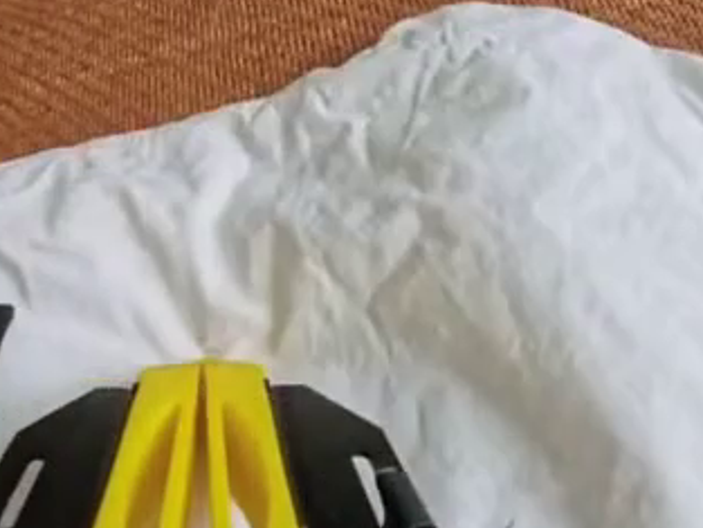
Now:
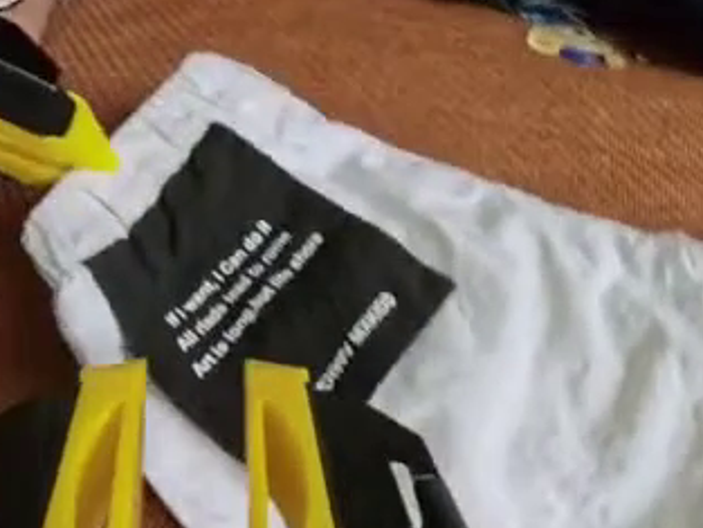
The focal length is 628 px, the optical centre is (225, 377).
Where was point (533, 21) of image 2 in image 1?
out of view
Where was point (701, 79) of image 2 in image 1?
out of view
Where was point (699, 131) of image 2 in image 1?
out of view
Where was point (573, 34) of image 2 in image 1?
out of view
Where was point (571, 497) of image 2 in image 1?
out of view
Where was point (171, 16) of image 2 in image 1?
out of view
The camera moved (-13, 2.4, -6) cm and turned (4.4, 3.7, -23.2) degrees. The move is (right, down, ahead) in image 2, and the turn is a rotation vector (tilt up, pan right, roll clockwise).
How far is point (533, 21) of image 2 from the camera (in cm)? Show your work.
Same point in image 1: out of view, so can't triangulate
Depth by eye ≈ 37.3 cm
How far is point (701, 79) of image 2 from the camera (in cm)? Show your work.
Same point in image 1: out of view, so can't triangulate
Depth by eye ≈ 32.1 cm
